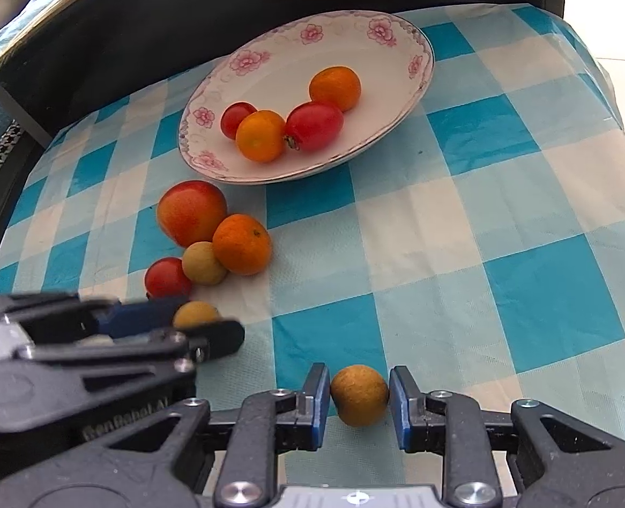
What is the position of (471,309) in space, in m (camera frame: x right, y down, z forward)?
(0.072, 0.025, 0.170)

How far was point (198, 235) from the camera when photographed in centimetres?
22.5

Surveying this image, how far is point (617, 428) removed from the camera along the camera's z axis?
116 millimetres

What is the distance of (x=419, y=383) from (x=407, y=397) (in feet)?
0.21

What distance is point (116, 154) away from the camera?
1.133ft

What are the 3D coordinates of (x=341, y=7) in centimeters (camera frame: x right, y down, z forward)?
(1.9, -22.1, 30.8)

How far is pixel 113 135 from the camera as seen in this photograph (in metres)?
0.37

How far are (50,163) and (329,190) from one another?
0.37 metres

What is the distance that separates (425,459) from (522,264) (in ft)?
0.33

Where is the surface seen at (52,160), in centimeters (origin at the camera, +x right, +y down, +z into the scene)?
(-31.7, -11.7, 39.9)

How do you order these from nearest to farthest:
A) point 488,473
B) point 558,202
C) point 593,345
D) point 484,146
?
point 488,473, point 593,345, point 558,202, point 484,146

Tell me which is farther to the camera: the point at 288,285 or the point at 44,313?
the point at 288,285

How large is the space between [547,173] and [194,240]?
0.20m

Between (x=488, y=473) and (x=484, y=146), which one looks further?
(x=484, y=146)

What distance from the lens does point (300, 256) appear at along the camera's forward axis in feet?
0.72

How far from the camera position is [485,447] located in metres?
0.07

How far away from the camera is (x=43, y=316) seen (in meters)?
0.15

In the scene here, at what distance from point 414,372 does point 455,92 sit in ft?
0.60

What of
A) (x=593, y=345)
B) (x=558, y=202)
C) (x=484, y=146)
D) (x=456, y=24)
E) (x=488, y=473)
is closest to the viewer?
(x=488, y=473)

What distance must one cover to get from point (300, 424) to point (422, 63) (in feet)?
0.72

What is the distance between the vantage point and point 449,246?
0.19 meters

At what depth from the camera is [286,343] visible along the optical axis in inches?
7.76

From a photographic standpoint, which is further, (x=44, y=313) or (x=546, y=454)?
(x=44, y=313)
